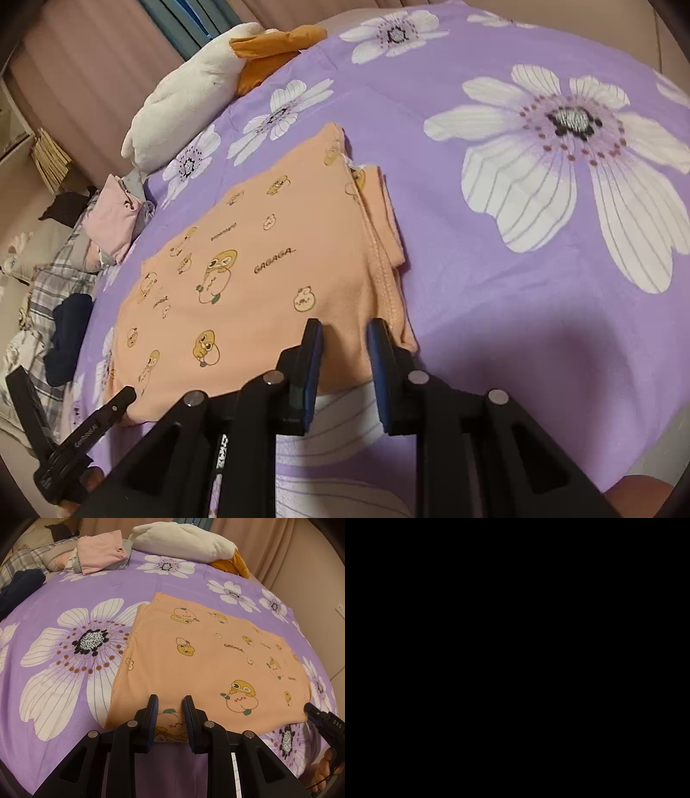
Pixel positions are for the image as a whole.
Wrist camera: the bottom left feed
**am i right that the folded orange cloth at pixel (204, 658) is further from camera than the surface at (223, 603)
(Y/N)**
N

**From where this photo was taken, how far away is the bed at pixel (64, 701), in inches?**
4 inches.

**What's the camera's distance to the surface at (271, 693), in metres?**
Roughly 0.15 metres from the viewpoint.

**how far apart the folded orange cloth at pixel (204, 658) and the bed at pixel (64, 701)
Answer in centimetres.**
They're about 16 centimetres apart.

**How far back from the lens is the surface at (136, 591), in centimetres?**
Somewhere near 26 centimetres.

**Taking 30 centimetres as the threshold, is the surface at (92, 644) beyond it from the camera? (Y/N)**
N

